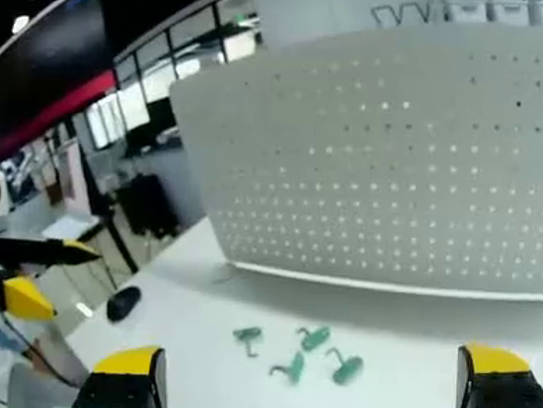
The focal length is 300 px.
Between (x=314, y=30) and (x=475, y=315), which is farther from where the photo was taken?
(x=314, y=30)

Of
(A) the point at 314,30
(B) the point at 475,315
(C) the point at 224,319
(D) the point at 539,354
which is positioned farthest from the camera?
(A) the point at 314,30

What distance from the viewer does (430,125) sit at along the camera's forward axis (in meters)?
0.285

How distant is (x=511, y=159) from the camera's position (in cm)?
24.7

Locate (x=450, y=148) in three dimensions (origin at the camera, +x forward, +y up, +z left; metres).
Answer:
(0.284, 0.064, -0.198)

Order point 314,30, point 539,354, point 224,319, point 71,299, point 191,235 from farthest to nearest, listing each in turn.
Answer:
point 314,30 → point 71,299 → point 191,235 → point 224,319 → point 539,354

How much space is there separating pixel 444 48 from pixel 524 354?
0.381 metres

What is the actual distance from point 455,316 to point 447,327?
24 mm

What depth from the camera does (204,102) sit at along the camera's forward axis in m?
0.434

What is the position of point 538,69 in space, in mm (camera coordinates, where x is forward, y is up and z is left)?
(186, 146, -266)

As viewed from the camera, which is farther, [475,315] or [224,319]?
[224,319]

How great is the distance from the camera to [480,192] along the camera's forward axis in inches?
11.20

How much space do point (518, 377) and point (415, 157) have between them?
29.2cm

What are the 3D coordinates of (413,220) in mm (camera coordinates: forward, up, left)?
(350, -20, -183)

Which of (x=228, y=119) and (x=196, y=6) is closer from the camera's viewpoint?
(x=228, y=119)

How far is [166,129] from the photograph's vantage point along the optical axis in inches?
111.06

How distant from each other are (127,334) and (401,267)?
0.497 m

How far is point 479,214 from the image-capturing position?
11.68 inches

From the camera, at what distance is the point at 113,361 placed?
8.5 centimetres

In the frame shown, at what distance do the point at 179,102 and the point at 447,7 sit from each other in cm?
199.1

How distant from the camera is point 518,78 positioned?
0.671 ft

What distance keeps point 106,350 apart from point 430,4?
297.3 centimetres

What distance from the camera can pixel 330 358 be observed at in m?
0.344
